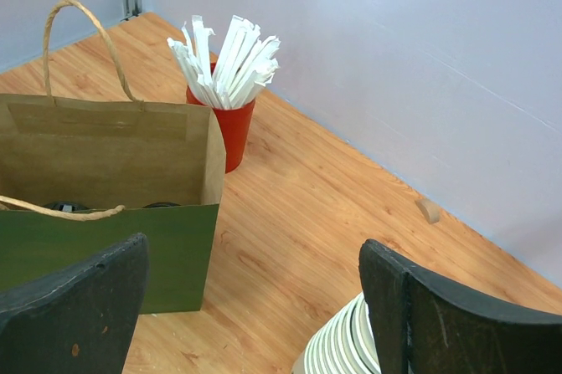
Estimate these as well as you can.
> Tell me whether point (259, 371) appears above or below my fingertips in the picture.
below
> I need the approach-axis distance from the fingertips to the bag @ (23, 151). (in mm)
175 millimetres
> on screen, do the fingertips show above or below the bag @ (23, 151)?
below
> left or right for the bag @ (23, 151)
left
